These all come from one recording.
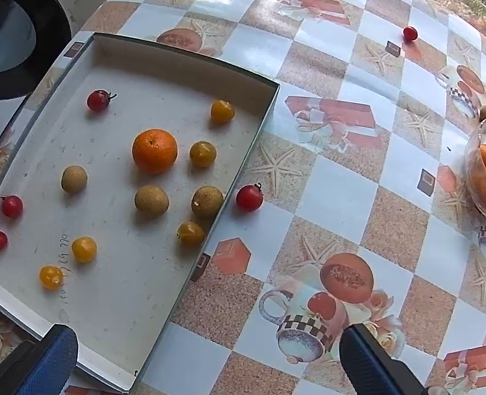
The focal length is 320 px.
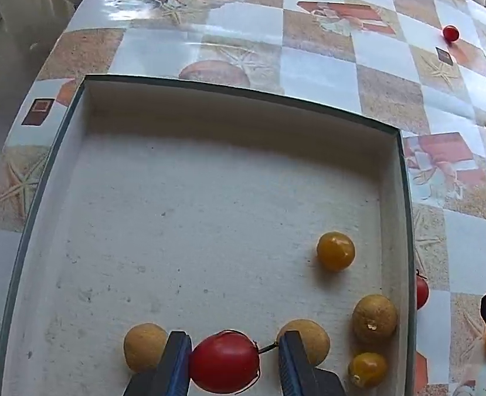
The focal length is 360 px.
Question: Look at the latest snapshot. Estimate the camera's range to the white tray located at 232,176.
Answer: The camera sees the white tray located at 232,176 at a depth of 226 mm.

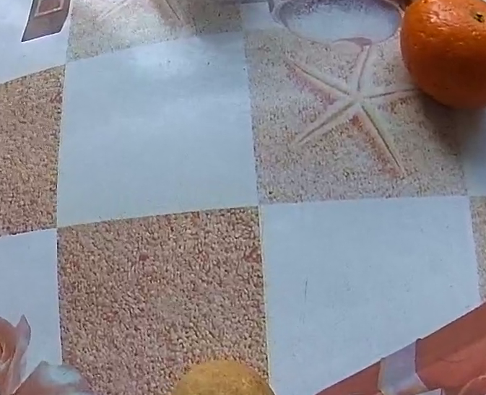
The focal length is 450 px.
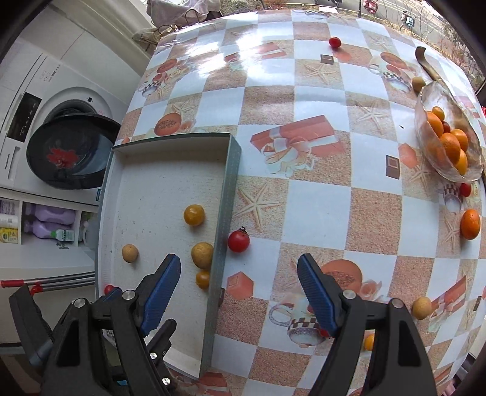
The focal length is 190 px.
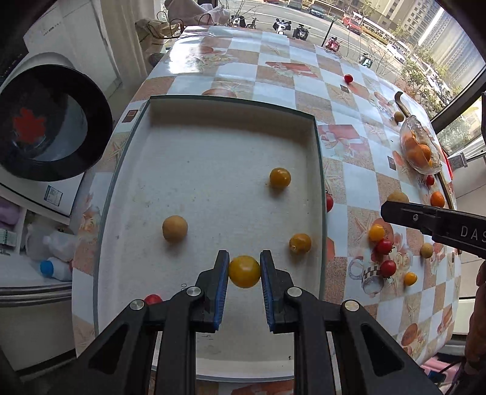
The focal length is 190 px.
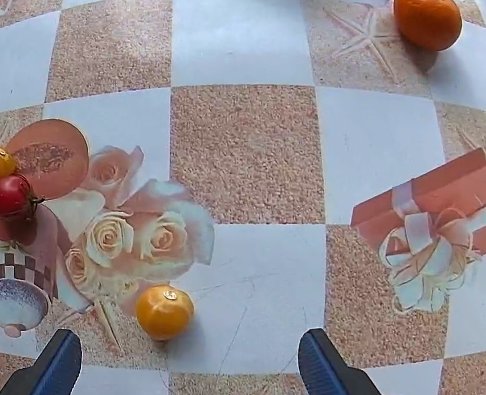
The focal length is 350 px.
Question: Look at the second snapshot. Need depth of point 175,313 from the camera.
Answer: Looking through the camera, point 175,313 is about 185 mm away.

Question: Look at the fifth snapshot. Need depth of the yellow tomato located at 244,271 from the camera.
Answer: The camera sees the yellow tomato located at 244,271 at a depth of 106 mm.

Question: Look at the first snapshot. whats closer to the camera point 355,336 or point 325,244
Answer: Measured from the camera, the closer of point 355,336 and point 325,244 is point 355,336.

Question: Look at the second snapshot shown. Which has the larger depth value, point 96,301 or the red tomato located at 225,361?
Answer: Measured from the camera, the farther of point 96,301 and the red tomato located at 225,361 is point 96,301.

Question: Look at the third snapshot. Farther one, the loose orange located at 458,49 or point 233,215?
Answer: Between point 233,215 and the loose orange located at 458,49, the one that lies farther from the camera is point 233,215.

